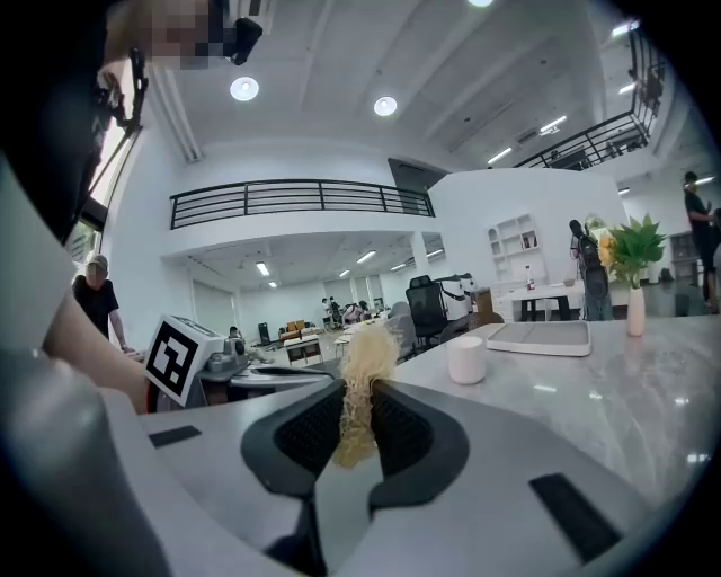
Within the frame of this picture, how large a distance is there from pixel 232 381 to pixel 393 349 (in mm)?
139

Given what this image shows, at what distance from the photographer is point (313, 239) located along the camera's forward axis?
3382mm

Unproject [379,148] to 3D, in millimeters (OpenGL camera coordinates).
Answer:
(506, 3894, -3684)

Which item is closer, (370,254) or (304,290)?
(370,254)

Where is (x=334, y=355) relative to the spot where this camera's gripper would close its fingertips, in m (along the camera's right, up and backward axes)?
(-0.456, -1.028, -2.831)

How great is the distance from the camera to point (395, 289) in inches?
215.29

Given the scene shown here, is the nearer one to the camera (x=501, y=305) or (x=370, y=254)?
(x=501, y=305)

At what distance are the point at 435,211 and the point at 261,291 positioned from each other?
583.6 cm

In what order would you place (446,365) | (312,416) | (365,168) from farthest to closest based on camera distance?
(365,168) > (446,365) > (312,416)

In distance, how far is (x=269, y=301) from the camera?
17.749 ft

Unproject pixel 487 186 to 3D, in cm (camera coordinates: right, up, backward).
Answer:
(257.5, 220.1, -263.3)

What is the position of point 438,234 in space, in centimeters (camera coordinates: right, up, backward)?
(209.7, 160.2, -416.6)

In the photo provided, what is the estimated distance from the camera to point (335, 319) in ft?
17.510

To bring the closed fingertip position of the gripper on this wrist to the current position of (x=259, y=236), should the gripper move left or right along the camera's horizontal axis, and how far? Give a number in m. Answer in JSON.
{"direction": "left", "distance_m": 1.610}

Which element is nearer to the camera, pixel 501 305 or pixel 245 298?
pixel 501 305

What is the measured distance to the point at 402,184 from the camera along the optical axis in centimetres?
418.3

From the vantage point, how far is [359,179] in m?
3.521

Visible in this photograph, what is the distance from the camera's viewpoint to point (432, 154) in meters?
4.259

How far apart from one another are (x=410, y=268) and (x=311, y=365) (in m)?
4.216

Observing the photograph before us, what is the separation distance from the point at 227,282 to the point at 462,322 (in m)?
5.989

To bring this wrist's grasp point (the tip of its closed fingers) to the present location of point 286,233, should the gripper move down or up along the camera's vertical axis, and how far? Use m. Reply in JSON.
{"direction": "up", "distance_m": 1.074}

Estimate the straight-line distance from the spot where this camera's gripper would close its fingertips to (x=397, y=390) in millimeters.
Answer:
34

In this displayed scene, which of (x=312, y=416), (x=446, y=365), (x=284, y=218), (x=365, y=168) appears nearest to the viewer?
(x=312, y=416)

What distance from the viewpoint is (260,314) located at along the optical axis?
5272 mm

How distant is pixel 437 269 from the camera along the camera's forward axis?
495.4cm

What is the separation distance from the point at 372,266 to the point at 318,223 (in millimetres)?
2759

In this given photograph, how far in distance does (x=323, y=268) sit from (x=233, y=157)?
3.761 metres
